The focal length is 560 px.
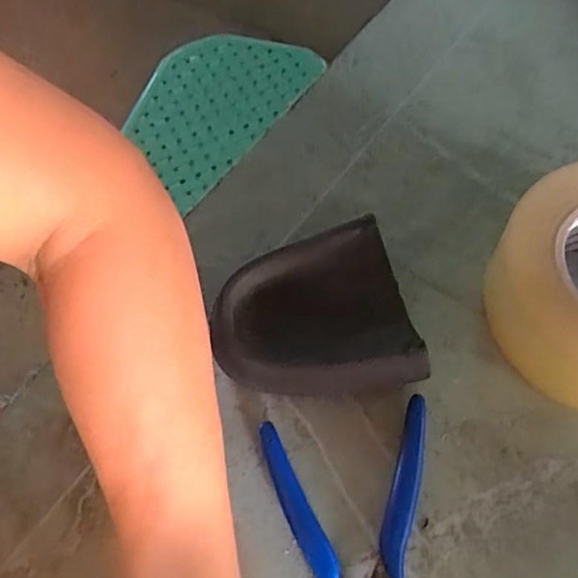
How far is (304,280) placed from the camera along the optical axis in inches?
12.77

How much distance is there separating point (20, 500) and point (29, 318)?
4.710 feet

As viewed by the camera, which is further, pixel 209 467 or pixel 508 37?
pixel 508 37

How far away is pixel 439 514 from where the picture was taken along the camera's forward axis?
27.6 cm

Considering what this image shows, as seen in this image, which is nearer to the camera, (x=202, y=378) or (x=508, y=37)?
(x=202, y=378)

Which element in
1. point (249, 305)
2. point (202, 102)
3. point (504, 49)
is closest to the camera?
point (249, 305)

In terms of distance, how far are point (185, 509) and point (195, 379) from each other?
5.1 cm

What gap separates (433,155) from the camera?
15.70 inches

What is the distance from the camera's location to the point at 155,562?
218 mm

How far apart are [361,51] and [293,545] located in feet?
1.269

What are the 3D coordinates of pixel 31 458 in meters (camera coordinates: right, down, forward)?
(-0.140, 0.093, 0.311)

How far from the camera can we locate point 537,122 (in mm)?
406

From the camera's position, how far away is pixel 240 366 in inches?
11.61

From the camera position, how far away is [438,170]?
392 mm

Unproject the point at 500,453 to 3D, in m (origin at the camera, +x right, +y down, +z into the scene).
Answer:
(0.113, 0.087, 0.287)

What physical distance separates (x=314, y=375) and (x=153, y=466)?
10.2cm

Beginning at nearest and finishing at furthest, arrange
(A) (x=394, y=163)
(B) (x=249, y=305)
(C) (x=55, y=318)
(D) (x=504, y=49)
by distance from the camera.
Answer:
(C) (x=55, y=318) < (B) (x=249, y=305) < (A) (x=394, y=163) < (D) (x=504, y=49)

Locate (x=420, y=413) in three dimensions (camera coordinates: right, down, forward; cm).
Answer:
(7.0, 6.6, 29.0)

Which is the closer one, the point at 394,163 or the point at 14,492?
the point at 14,492

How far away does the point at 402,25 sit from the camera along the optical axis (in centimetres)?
47.5

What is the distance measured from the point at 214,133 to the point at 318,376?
57.8 cm

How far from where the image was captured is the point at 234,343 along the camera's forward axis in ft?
0.963

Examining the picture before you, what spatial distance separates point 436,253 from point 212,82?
1.932 feet
